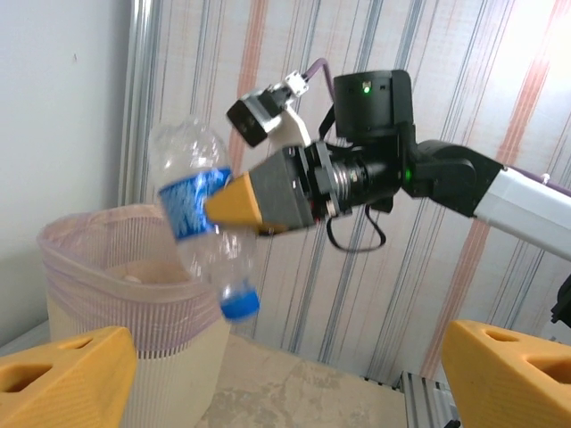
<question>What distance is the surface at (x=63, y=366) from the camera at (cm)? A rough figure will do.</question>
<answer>Somewhere near 7 centimeters.</answer>
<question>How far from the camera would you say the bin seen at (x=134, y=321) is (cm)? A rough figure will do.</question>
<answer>I'd estimate 38 centimeters.</answer>
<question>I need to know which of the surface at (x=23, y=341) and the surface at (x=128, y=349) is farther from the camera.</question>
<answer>I think the surface at (x=23, y=341).</answer>
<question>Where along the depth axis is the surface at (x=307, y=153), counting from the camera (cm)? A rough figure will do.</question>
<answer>I'd estimate 27 centimeters.</answer>
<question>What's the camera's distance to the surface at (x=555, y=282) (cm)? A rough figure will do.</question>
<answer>Roughly 66 centimeters.</answer>
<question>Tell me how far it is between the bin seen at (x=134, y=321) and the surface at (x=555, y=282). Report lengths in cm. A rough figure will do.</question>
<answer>roughly 75 centimeters</answer>
